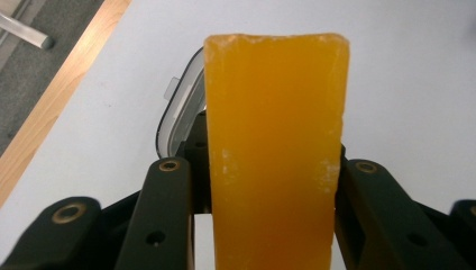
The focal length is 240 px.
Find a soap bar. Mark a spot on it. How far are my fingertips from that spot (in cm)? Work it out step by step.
Where the fingertips would meet: pixel (248, 124), depth ≈ 10.8 cm
Soap bar: pixel (276, 75), depth ≈ 6.6 cm
Forward = object depth − fingertip depth = 6.6 − 10.8 = -4.2 cm
Right of the fingertips ≈ 0.6 cm
Down from the fingertips ≈ -1.1 cm
Total distance = √(forward² + right² + down²) = √((-4.2)² + 0.6² + (-1.1)²) = 4.4 cm
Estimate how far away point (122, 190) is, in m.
0.26
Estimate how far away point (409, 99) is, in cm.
23.5
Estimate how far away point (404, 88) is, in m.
0.24
